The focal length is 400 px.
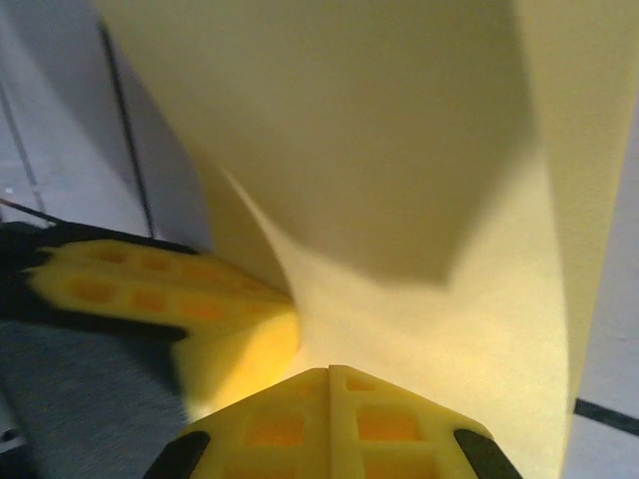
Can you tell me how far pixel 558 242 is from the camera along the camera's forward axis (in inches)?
2.61

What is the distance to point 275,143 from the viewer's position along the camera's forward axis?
0.095 meters

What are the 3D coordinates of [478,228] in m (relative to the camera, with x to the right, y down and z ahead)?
(0.030, -0.003, 0.074)

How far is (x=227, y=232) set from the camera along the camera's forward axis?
118 mm

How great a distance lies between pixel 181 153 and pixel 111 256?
0.036 metres

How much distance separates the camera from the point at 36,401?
0.074m

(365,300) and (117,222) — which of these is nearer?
(365,300)

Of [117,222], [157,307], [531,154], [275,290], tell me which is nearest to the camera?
[531,154]

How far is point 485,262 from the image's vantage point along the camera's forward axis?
0.075 meters

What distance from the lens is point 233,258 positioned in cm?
12.1

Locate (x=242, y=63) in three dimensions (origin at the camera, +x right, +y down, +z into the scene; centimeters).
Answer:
(-1.8, -4.2, 9.2)

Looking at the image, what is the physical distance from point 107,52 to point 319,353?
0.369 ft

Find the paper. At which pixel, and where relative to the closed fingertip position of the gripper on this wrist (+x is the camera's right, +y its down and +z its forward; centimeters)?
[399, 150], offset (1.4, -5.3, -1.6)

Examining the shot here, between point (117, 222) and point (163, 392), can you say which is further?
point (117, 222)

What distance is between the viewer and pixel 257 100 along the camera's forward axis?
93mm

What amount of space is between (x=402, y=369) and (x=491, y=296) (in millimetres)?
32

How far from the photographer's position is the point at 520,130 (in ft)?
0.209
